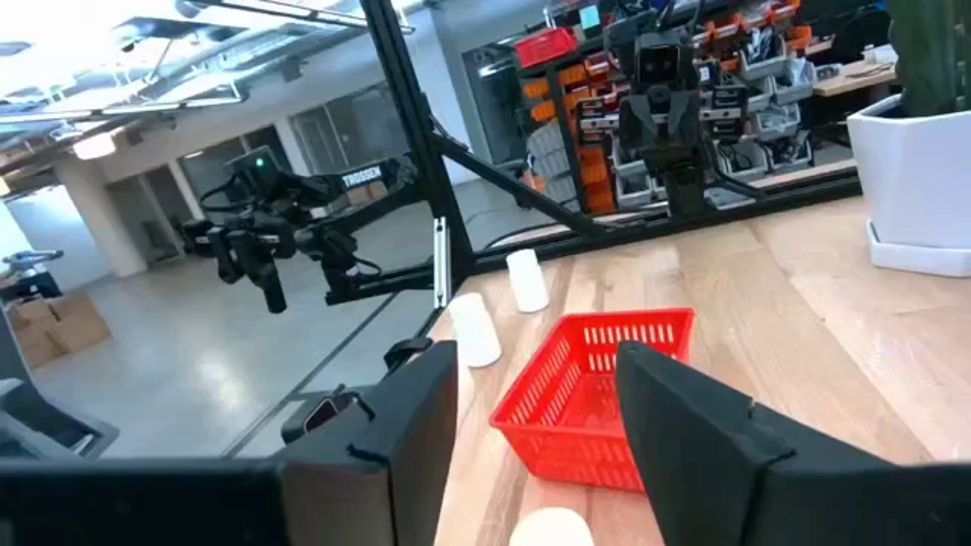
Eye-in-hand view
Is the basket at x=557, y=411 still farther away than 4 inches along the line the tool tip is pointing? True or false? True
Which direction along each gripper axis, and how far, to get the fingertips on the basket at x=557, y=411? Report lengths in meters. 0.045 meters right, 0.180 meters down, 0.227 meters forward
